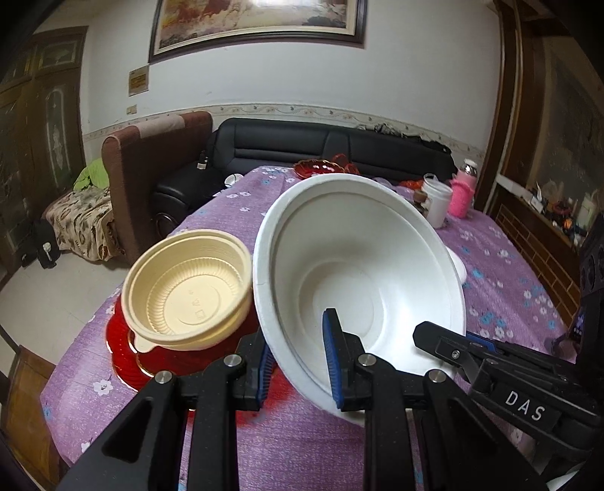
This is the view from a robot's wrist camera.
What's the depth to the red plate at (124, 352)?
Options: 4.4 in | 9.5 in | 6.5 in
6.5 in
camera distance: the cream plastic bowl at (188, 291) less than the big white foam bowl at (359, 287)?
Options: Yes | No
No
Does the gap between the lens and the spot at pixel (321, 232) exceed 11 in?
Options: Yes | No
No
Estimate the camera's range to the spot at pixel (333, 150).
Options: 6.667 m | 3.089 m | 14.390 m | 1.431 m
1.431 m
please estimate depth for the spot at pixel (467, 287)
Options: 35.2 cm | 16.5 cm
35.2 cm
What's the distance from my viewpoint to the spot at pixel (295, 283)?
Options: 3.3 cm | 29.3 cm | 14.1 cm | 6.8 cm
14.1 cm
